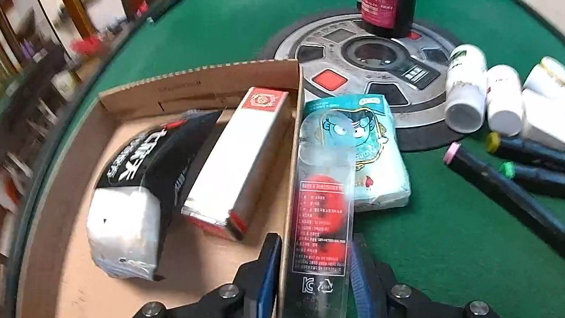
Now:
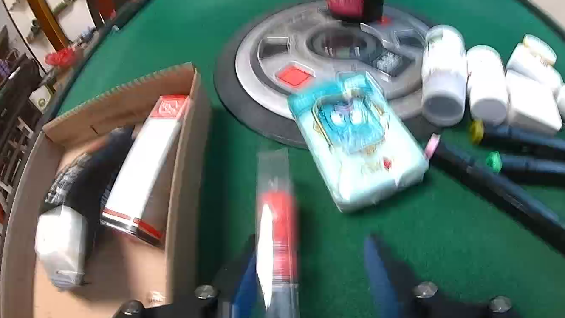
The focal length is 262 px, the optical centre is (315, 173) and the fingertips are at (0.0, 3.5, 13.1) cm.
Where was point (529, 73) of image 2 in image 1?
[544, 93]
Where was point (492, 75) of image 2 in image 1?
[510, 92]
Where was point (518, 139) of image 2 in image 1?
[530, 151]
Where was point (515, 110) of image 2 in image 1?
[529, 124]
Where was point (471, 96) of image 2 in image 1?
[490, 109]
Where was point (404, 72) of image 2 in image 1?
[429, 83]
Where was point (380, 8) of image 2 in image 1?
[410, 23]
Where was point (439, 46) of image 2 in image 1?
[463, 62]
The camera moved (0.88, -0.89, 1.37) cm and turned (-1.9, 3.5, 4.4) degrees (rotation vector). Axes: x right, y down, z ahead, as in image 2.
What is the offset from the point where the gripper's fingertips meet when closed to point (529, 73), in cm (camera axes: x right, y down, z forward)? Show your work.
In image 1: (544, 93)
Lens distortion: too large to triangulate
Depth by eye ≈ 15.4 cm
Right of the camera ≈ 18.2 cm
Down from the camera ≈ -8.5 cm
From the fingertips = (right, down, depth) - fingertips = (18.2, -8.5, 15.4) - (0.0, 3.5, 13.1) = (18.2, -12.0, 2.3) cm
Between the fingers? no
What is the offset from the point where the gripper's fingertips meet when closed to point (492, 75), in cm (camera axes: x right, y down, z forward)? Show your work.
In image 1: (510, 92)
Lens distortion: too large to triangulate
Depth by eye ≈ 14.0 cm
Right of the camera ≈ 12.1 cm
Down from the camera ≈ -6.7 cm
From the fingertips = (right, down, depth) - fingertips = (12.1, -6.7, 14.0) - (0.0, 3.5, 13.1) = (12.1, -10.2, 0.9) cm
Between the fingers? no
